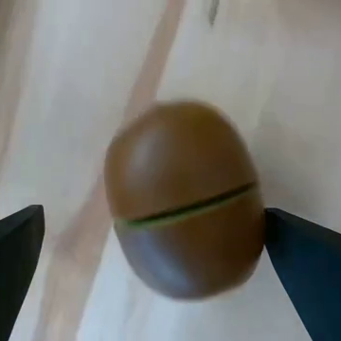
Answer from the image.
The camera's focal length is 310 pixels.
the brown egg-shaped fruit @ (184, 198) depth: 9 cm
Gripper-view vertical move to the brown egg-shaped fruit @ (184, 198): up
